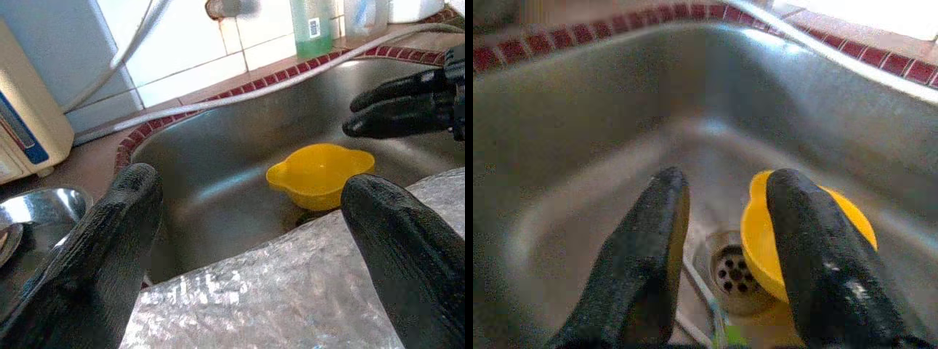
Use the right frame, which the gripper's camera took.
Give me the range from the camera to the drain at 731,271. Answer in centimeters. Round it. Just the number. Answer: 29
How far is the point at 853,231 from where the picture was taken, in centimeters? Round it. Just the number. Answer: 7
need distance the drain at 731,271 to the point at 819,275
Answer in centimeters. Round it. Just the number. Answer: 24
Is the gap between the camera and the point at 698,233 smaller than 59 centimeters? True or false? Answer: True
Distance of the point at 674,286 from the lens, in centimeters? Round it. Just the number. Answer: 7
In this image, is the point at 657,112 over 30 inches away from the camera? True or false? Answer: False
